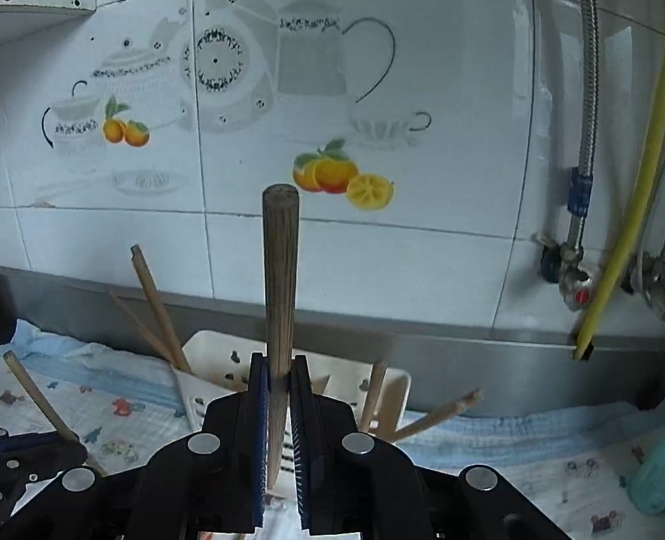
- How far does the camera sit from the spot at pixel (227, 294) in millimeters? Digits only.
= 466
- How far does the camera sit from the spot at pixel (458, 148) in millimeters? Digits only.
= 358
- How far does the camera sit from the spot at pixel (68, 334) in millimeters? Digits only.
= 513
